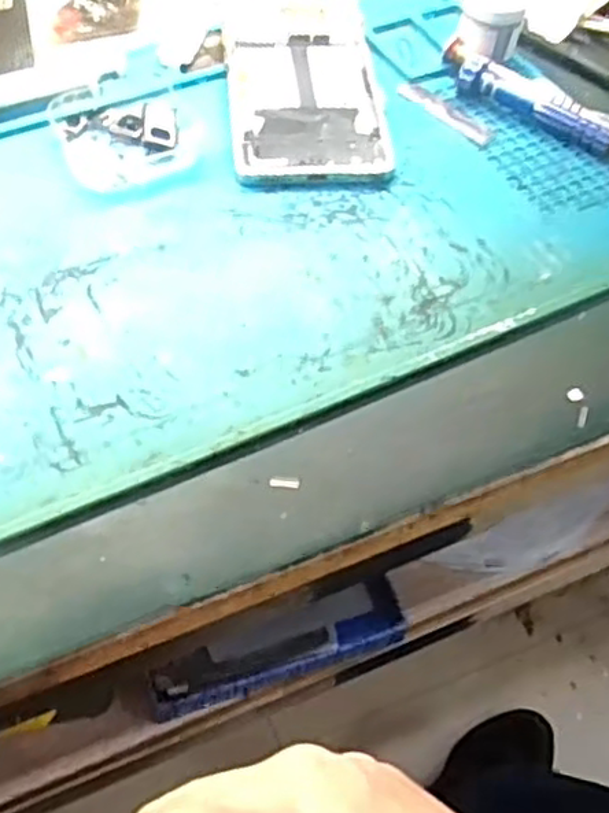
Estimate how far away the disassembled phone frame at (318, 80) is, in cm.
43.9
